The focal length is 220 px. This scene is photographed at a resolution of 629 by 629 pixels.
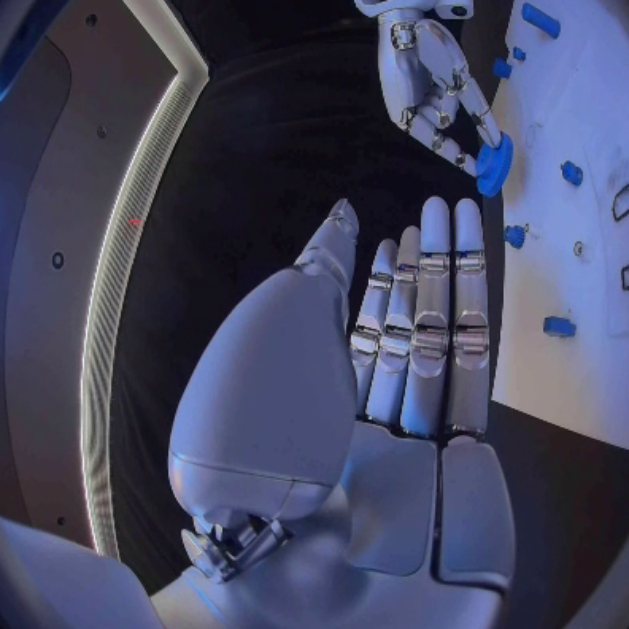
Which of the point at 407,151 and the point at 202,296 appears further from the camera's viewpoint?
the point at 202,296

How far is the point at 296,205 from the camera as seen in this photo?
0.695 metres

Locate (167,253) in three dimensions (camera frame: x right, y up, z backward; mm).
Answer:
(-748, 234, -935)

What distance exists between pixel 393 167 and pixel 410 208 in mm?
131

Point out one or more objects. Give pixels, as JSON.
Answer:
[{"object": "gear", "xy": [494, 161]}]

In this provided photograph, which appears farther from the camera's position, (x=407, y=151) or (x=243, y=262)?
(x=243, y=262)

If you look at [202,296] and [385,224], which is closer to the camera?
[385,224]

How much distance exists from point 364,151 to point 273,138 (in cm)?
39.4

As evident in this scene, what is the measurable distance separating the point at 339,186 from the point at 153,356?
3.409 feet

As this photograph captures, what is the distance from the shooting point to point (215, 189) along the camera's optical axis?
85.7cm

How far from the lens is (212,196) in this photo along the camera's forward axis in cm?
85.8

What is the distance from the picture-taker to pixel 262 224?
0.734 meters

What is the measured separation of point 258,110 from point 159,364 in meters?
1.077

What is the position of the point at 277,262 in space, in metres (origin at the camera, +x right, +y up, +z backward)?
(-0.123, 0.135, -0.696)

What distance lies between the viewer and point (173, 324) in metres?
0.854

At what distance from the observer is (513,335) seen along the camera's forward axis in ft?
0.623

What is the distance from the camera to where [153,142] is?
971 mm

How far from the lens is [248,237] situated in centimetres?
75.1
